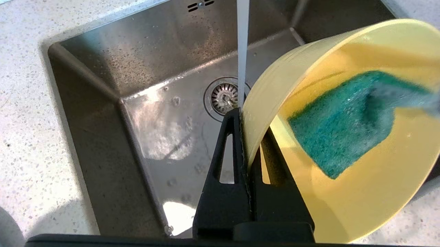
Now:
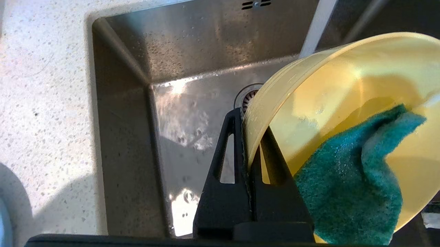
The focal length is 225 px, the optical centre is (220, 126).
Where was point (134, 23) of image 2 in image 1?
[89, 42]
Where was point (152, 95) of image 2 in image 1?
[123, 109]
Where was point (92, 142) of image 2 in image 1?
[69, 159]
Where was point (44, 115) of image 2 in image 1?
[16, 144]
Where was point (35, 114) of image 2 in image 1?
[8, 145]
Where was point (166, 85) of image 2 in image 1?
[135, 96]
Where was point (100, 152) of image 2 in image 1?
[80, 167]
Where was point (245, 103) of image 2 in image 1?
[214, 98]
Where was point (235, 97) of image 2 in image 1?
[203, 94]
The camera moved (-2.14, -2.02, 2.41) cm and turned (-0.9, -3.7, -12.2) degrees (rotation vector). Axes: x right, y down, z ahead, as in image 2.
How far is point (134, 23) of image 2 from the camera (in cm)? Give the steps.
Match in image 1: (89, 42)
Lens distortion: small
Without the rotation = (89, 42) rotated by (0.9, 3.7, 12.2) degrees = (127, 17)
Disparity in x = 127 - 134 = -7 px, too small to triangulate
Depth ≈ 33.7 cm
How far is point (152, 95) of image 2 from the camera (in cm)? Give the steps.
Match in image 1: (123, 109)
Lens distortion: small
Without the rotation = (123, 109) rotated by (0.9, 3.7, 12.2) degrees = (145, 88)
Disparity in x = 145 - 152 = -7 px, too small to triangulate
Depth ≈ 49.1 cm
